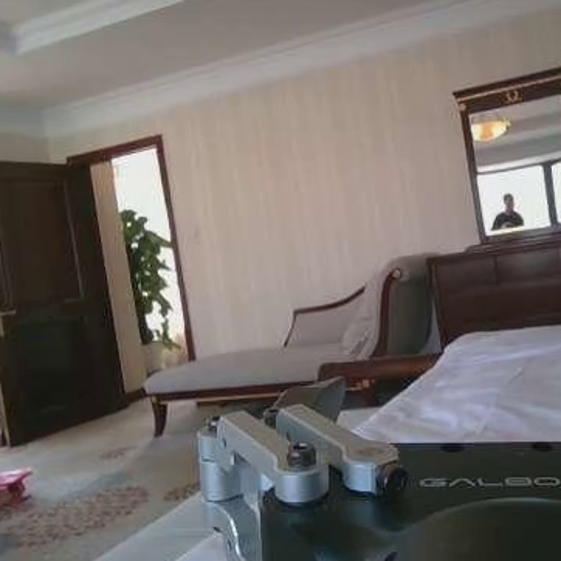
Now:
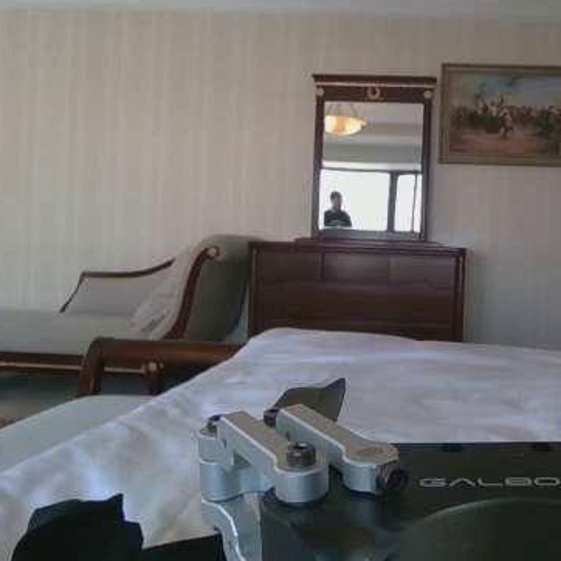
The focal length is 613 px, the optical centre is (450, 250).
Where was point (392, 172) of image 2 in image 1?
[545, 164]
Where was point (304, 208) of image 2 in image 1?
[469, 218]
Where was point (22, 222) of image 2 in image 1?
[242, 276]
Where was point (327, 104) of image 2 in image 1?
[471, 116]
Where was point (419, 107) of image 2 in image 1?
[558, 98]
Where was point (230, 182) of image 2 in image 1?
[399, 207]
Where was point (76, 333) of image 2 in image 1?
[302, 363]
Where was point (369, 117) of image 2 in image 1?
[512, 117]
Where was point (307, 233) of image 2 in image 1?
[476, 240]
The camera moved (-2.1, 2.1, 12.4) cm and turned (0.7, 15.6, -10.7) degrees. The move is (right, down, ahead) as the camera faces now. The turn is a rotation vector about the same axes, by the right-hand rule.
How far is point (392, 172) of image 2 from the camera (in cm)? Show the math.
Same point in image 1: (545, 164)
Lens distortion: small
Corrected for the turn = (545, 164) rotated by (-0.7, -15.6, 10.7) degrees = (391, 176)
Shift in y = 176 - 172 = 4 px, too small to triangulate
Depth by eye ≈ 365.3 cm
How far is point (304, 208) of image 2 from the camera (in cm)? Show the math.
Same point in image 1: (469, 218)
Lens distortion: small
Corrected for the turn = (469, 218) rotated by (-0.7, -15.6, 10.7) degrees = (305, 213)
Shift in y = 213 - 208 = 5 px, too small to triangulate
Depth by eye ≈ 370.2 cm
